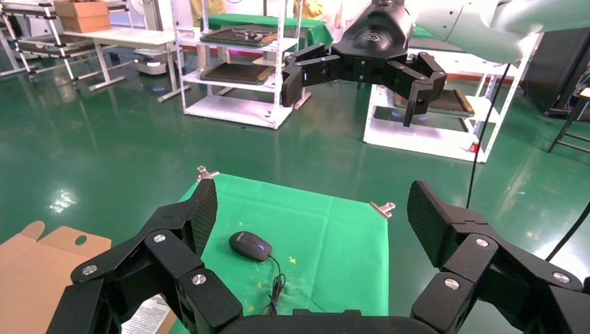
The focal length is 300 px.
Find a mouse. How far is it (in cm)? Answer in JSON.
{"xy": [248, 245], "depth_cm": 67.9}
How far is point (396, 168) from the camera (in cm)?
217.5
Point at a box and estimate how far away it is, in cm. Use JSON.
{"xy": [83, 17], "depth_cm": 270.7}
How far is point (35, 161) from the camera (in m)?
2.05
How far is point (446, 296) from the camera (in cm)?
8.1
